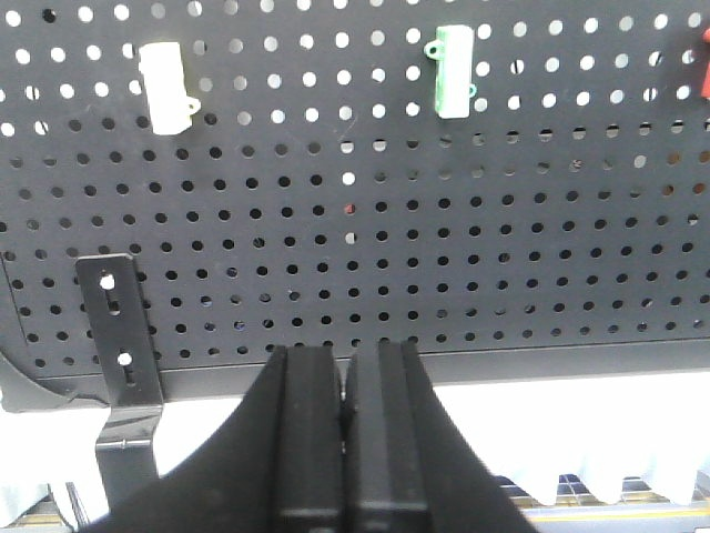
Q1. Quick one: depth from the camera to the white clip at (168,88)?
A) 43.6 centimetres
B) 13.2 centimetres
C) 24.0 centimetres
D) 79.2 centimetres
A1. C

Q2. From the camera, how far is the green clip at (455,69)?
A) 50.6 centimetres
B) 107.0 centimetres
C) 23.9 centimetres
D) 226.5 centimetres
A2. C

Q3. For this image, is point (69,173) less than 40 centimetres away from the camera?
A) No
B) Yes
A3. B

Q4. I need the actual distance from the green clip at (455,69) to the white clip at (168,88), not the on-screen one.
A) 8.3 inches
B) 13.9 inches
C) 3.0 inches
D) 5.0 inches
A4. D

